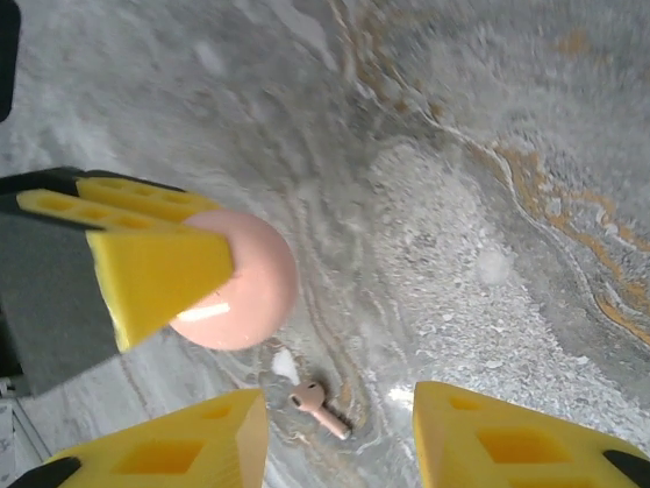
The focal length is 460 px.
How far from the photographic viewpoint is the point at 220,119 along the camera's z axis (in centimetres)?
26.0

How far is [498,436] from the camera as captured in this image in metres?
0.071

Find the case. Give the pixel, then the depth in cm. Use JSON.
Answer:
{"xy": [245, 285], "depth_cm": 14.6}

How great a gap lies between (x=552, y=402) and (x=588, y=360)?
0.019m

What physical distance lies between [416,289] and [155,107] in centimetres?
23.0

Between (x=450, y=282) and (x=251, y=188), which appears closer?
(x=450, y=282)

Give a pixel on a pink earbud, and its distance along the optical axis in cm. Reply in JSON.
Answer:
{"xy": [319, 408], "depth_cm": 21.8}

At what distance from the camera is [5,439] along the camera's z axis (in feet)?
2.288

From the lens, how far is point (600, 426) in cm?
13.8

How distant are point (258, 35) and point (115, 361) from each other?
30.8 centimetres

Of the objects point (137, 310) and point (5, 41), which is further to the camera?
point (5, 41)

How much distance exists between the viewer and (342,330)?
209 millimetres

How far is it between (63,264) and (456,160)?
12.9 cm

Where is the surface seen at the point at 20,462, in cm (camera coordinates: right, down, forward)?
(-45.5, 32.6, 68.9)

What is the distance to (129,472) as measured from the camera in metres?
0.067

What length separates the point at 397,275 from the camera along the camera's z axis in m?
0.186

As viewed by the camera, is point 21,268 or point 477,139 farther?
point 477,139

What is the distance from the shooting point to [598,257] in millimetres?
134

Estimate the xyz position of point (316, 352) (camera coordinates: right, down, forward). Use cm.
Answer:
(-0.4, 5.3, 22.3)
